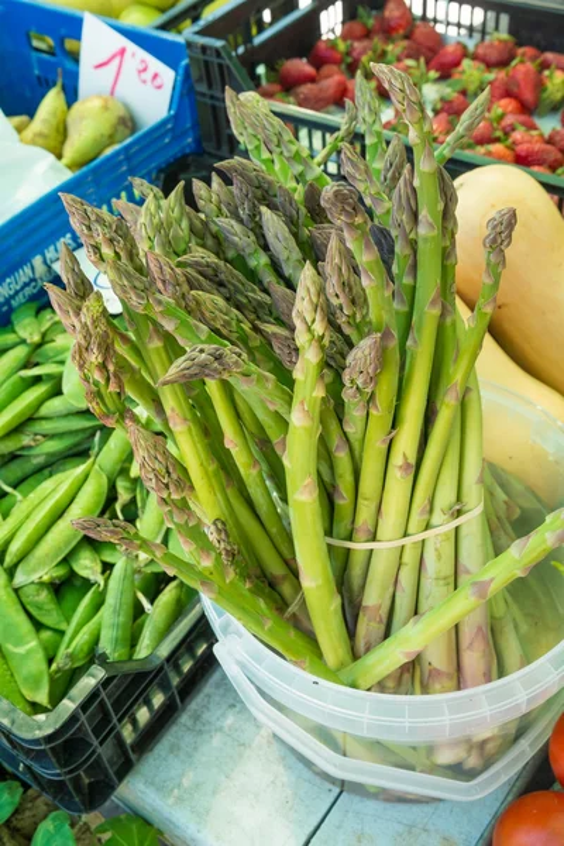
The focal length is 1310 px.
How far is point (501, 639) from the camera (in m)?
0.632
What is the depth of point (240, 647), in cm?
61.9
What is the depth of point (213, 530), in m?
0.592
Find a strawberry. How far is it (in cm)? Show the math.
Pixel: (320, 93)
Endpoints: (296, 100), (346, 85)
Span in the image = √((346 − 296)² + (100 − 85)²) = 52 px
Real span ≈ 4.0 cm
Distance = focal length × real span / span in the image = 1310 × 4.0 / 52 = 100.8 cm
